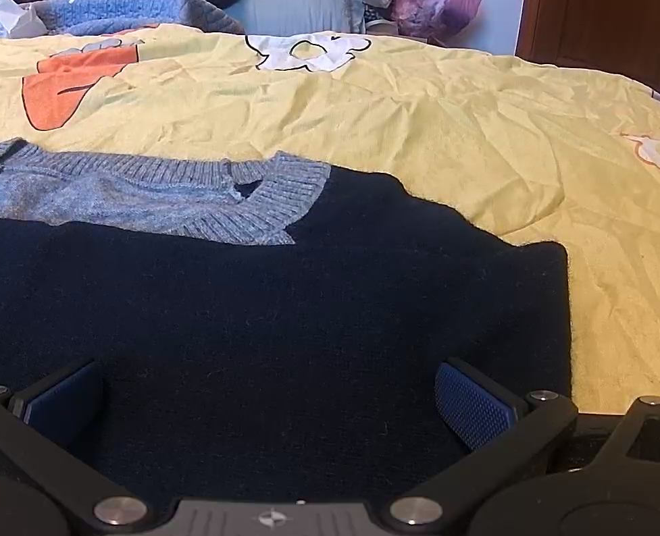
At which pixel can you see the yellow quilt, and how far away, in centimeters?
(581, 173), 25.9 centimeters

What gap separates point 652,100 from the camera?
388 mm

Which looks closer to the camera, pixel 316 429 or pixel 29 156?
pixel 316 429

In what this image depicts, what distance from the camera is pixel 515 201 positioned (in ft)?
0.77

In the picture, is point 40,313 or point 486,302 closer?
point 40,313

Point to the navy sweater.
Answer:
[169, 308]

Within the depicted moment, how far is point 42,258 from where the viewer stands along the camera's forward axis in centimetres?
15.4

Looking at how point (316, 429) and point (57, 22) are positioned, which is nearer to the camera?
point (316, 429)

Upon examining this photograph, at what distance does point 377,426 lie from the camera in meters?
0.13

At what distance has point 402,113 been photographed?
288 mm

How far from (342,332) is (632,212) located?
0.605ft

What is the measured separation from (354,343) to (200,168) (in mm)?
133

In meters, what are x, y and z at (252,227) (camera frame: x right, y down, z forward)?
(-0.031, -0.016, 0.201)

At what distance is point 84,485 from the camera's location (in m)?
0.06

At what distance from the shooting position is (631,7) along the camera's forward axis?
1.62 metres

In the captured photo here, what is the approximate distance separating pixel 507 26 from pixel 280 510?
217.3 centimetres

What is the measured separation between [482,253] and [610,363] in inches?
2.63

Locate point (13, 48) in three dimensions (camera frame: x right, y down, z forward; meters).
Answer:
(-0.310, -0.220, 0.394)

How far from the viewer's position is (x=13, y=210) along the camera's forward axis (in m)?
0.20
